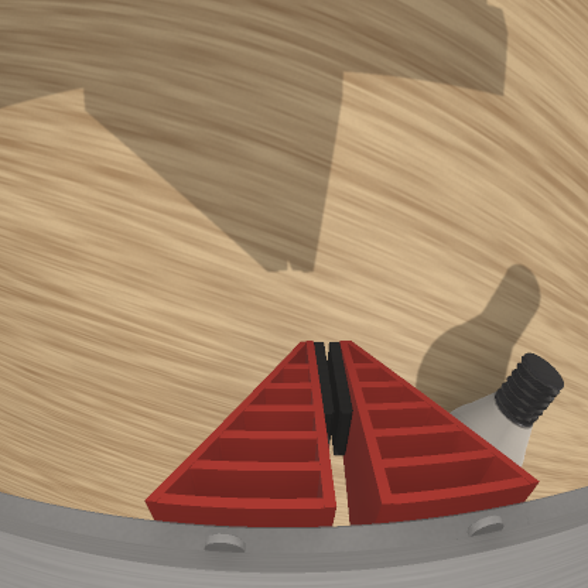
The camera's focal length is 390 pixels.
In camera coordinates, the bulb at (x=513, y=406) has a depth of 10 cm.
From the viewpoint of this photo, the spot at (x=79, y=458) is 14 cm away.
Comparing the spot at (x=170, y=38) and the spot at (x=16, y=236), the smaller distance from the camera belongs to the spot at (x=170, y=38).
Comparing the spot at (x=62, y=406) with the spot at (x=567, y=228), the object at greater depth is the spot at (x=62, y=406).
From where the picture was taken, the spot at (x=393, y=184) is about 9 cm away.
